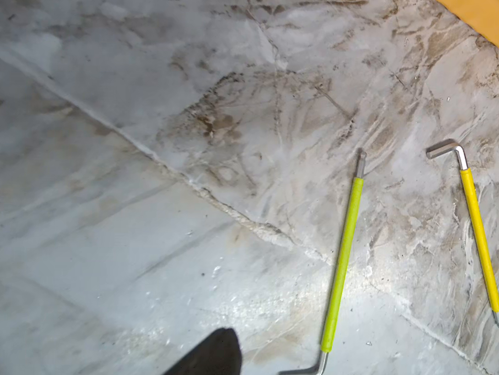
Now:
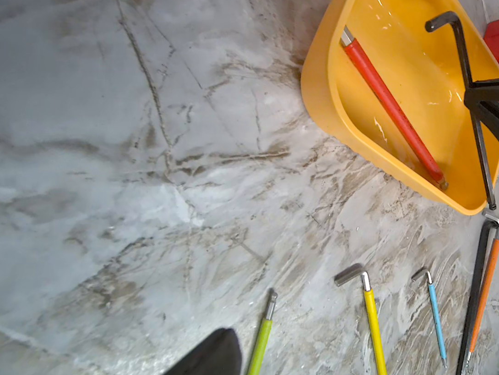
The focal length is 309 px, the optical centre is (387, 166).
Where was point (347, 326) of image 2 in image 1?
[443, 207]
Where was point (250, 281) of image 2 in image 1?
[338, 136]
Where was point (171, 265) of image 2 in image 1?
[262, 105]
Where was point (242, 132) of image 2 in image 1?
out of view
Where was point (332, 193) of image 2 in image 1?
[417, 54]
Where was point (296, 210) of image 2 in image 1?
[379, 67]
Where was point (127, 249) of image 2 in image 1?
[221, 82]
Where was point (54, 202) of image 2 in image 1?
[156, 26]
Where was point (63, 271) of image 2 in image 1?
[171, 93]
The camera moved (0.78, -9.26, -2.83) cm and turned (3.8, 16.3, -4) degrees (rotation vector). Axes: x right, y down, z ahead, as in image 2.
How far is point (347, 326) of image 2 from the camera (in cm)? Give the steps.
In image 1: (443, 207)
Lens distortion: small, but non-square pixels can throw off triangulation
Depth ~ 30.2 cm
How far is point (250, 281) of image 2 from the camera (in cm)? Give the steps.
In image 1: (338, 136)
Lens distortion: small, but non-square pixels can throw off triangulation
Depth ~ 23.7 cm
